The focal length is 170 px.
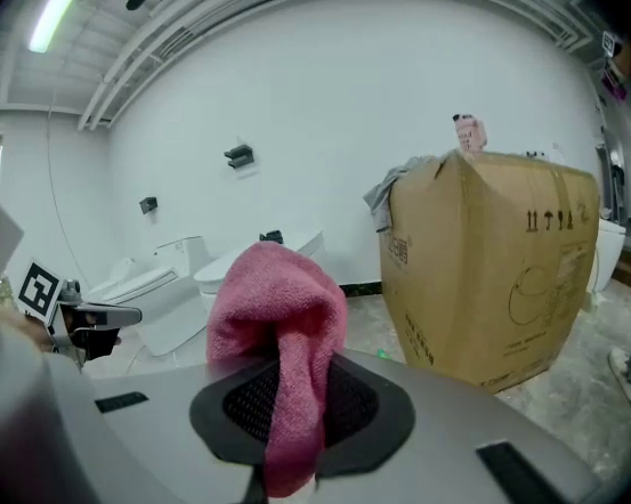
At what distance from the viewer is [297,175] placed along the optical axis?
1.018 m

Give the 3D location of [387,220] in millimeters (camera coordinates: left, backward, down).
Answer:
(-265, -611, -118)

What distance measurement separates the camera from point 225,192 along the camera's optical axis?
3.669 feet

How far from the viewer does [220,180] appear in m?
1.103

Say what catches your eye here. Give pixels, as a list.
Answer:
- cloth [281,313]

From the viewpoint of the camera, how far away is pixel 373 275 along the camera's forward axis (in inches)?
43.05

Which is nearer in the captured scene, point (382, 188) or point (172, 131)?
point (382, 188)

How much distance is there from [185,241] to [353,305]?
1.137 m

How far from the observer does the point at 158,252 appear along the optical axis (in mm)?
986

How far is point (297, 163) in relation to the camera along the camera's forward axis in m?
1.001

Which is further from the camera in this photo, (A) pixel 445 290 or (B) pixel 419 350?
(B) pixel 419 350

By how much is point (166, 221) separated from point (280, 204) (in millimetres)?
1148

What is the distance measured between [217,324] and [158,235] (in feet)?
6.390

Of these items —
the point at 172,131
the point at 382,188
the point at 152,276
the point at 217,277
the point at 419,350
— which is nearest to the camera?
the point at 217,277

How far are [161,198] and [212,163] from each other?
0.679 metres

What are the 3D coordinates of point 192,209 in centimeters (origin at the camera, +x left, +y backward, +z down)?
(98.5, -119.4, -35.7)

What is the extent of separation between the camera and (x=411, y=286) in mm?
494

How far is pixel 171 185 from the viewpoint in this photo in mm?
1173
